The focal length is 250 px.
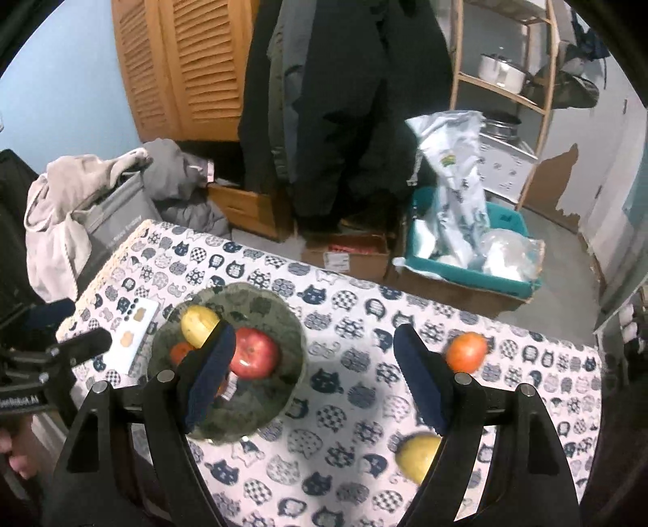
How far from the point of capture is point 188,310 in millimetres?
342

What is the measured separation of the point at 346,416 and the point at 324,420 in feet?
0.098

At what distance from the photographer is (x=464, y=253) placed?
0.495 m

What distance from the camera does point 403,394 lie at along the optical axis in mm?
297

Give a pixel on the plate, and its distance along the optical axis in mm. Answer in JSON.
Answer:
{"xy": [284, 324], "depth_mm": 377}

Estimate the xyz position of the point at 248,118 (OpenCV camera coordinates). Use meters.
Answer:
(-0.166, -0.369, 0.555)

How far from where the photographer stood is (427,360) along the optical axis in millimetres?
82

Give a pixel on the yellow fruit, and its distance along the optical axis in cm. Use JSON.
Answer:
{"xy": [417, 454], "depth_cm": 20.5}

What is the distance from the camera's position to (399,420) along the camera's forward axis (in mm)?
274

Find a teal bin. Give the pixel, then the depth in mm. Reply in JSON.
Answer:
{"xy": [466, 268], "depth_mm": 492}

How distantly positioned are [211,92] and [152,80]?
34.5 centimetres

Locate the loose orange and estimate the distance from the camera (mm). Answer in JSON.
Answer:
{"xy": [466, 351], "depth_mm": 276}

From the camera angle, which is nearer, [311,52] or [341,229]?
[311,52]

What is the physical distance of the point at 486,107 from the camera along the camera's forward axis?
61.6 cm

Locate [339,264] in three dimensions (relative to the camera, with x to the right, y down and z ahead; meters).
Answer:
(0.080, 0.008, 0.772)

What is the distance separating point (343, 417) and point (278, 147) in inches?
22.74

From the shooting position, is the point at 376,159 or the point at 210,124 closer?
the point at 376,159

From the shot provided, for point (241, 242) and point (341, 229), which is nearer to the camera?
point (341, 229)

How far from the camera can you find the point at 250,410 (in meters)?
0.293

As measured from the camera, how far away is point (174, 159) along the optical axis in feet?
2.378

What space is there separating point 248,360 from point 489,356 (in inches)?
14.53
